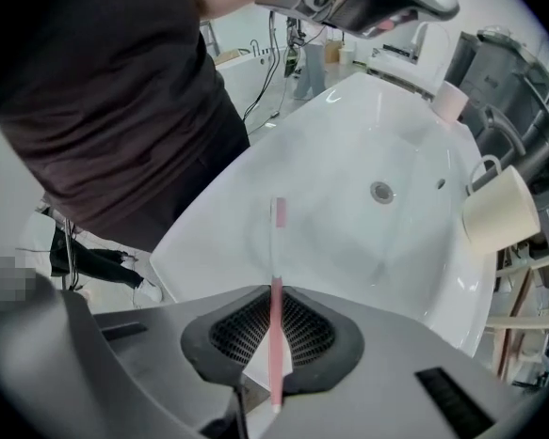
### distance camera the sink at 350,170
In inches, please. Answer in JSON.
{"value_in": 10.2}

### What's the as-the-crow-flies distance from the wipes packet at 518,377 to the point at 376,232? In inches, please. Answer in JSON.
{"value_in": null}

### How far into the scene is the point at 349,193, counting from the camera? In inches, please. Answer in JSON.
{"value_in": 9.9}

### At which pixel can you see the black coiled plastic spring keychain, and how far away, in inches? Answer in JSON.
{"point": null, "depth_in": null}

### What's the distance to the point at 241,337 from the camera position? In inches, please. Answer in JSON.
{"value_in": 2.9}

